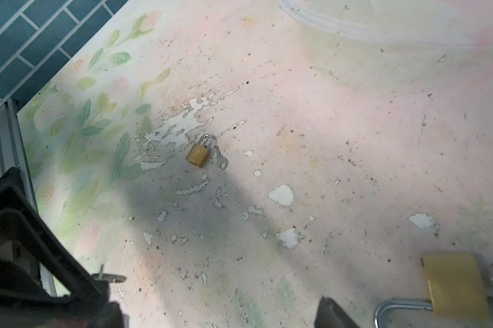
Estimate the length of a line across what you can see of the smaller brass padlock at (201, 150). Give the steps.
Actual size ≈ 3.7 cm
Edge pixels: (193, 164), (210, 135)
Apparent size = √((210 − 193)² + (164 − 135)²) = 34 px
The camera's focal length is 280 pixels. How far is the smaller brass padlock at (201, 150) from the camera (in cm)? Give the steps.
Distance = focal length × actual size / apparent size = 280 × 3.7 / 34 = 30.5 cm
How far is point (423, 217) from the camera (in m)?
0.200
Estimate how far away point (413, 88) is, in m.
0.241
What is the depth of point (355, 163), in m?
0.235
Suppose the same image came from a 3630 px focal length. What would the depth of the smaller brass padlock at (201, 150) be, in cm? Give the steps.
Distance = focal length × actual size / apparent size = 3630 × 3.7 / 34 = 395.0 cm
